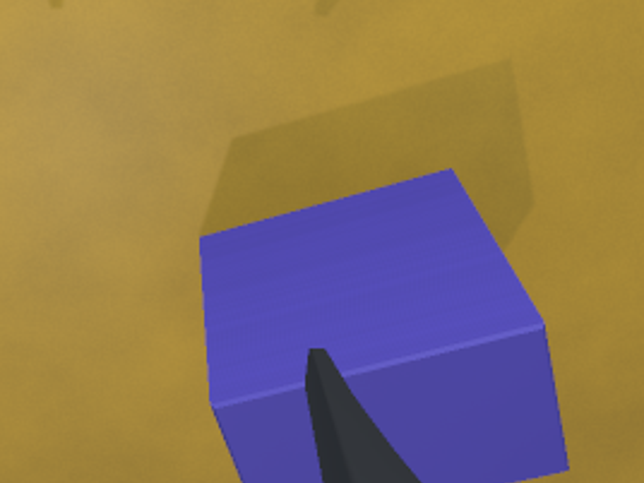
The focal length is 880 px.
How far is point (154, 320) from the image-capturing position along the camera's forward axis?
229mm

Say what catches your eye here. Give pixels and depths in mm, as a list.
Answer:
- block (392, 340): 174 mm

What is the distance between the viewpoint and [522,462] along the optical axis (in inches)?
7.43

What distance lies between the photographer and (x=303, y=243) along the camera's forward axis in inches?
8.05

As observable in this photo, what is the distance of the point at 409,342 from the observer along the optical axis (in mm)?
173

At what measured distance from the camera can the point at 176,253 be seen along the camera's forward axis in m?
0.22
